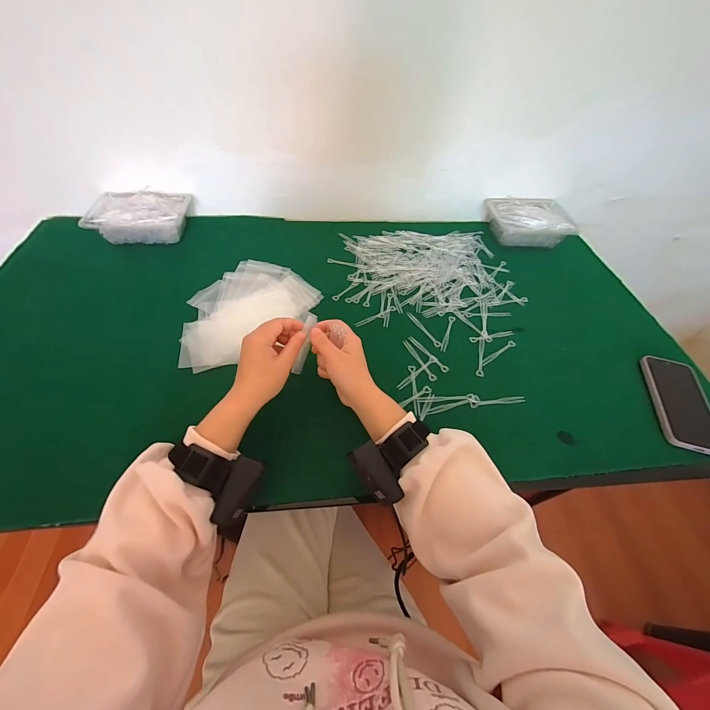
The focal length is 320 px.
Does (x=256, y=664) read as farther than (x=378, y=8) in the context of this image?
No

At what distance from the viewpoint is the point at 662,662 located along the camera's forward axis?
0.744 m

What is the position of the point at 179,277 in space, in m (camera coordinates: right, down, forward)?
(-0.393, -0.174, 0.705)

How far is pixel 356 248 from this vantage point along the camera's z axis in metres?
0.665

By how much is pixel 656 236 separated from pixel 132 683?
4.277 ft

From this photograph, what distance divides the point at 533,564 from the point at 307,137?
762 millimetres

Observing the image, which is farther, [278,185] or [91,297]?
[278,185]

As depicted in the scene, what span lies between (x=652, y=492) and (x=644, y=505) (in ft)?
0.170

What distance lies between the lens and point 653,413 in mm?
473

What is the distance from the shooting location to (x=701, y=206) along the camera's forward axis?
0.776 m

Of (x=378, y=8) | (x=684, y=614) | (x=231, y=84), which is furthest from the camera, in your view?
(x=684, y=614)

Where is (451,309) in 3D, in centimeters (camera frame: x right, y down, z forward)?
(17.8, -8.4, 58.0)

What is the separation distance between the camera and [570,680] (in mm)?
212

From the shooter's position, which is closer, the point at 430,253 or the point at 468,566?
the point at 468,566

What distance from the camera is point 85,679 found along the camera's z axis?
210 millimetres

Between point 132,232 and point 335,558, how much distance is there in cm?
69.3

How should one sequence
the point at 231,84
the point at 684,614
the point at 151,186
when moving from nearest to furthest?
the point at 231,84 → the point at 151,186 → the point at 684,614

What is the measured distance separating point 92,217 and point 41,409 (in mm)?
356

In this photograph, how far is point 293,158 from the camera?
0.661 metres

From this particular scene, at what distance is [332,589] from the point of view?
50.1 cm

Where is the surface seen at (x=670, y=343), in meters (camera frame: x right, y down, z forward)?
(0.549, -0.021, 0.549)

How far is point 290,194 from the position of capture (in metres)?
0.695

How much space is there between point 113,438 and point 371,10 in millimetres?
879
